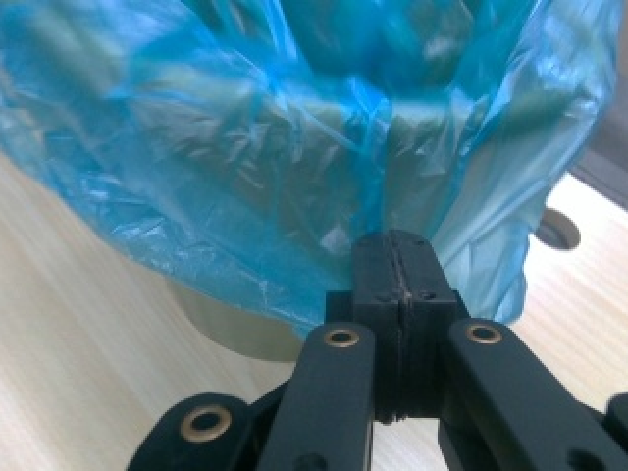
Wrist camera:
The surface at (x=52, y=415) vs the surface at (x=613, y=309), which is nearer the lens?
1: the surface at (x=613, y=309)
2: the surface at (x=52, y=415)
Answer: 2
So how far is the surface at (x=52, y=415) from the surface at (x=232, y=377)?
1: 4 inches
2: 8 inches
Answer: 1
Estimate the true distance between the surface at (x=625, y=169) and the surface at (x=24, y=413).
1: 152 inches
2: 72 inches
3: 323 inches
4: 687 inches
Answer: 2
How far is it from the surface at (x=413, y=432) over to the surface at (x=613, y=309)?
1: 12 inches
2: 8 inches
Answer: 2
